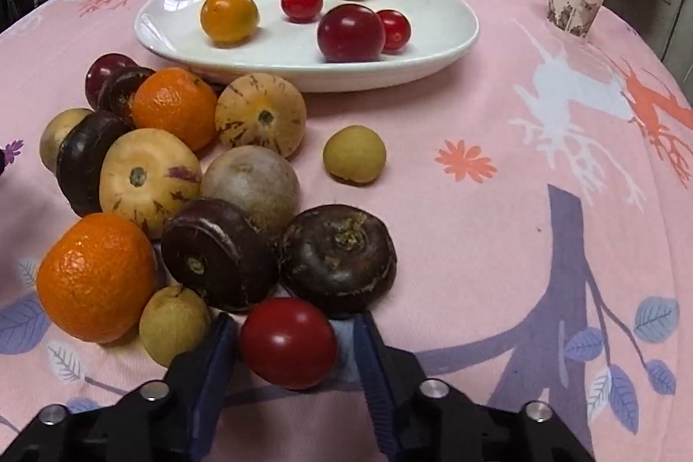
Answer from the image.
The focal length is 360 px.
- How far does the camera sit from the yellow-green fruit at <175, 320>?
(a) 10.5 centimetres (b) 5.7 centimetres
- a
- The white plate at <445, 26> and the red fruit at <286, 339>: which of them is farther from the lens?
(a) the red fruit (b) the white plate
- b
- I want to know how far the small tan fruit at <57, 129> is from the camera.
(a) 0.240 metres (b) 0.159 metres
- b
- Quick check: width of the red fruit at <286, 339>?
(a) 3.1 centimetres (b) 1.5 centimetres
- a
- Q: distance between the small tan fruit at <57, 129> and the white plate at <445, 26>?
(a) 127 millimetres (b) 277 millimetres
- b
